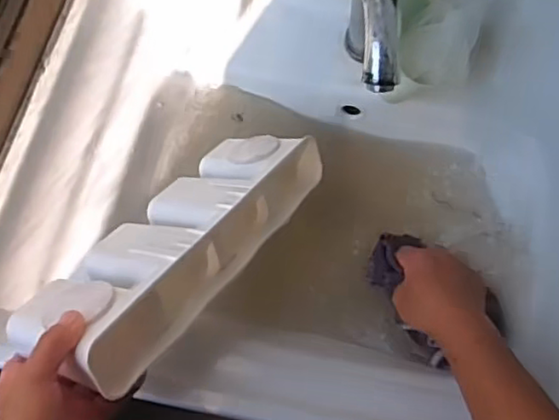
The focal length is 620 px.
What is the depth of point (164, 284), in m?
0.519
